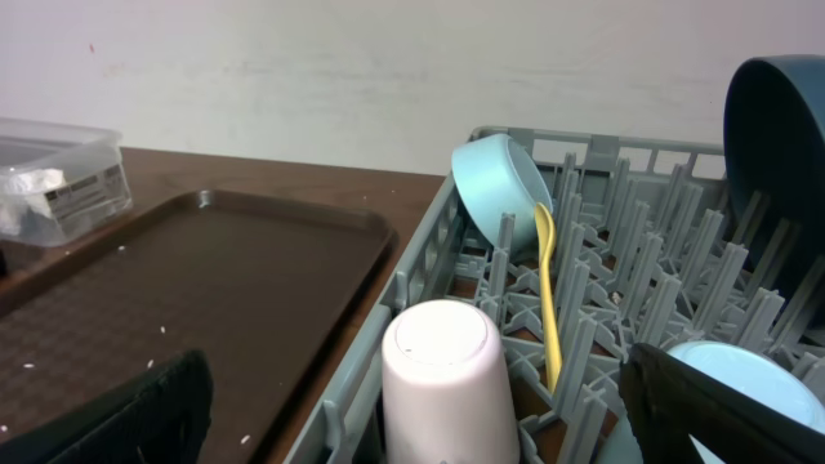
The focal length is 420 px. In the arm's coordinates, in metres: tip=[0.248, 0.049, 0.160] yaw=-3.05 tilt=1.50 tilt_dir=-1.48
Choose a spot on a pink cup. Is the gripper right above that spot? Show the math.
Pink cup: pixel (444, 374)
Going straight down, the gripper lands: below the image
Gap right in the image: about 0.014 m
Gap up in the image: about 0.061 m
Image right, in the arm's axes = (cos(yaw), sin(yaw)) = (cos(-3.05), sin(-3.05)) = (-0.996, -0.091)
Image up, in the arm's axes = (-sin(yaw), cos(yaw)) = (0.091, -0.996)
Move = gap right * image right + gap up * image up = 0.014 * (-0.996, -0.091) + 0.061 * (0.091, -0.996) = (-0.008, -0.062) m
New position = tip + move = (0.248, 0.049) + (-0.008, -0.062) = (0.240, -0.013) m
Distance to move = sqrt((-0.008)^2 + (-0.062)^2) = 0.063 m
Lined up (within 0.02 m)? 0.063 >= 0.02, so no
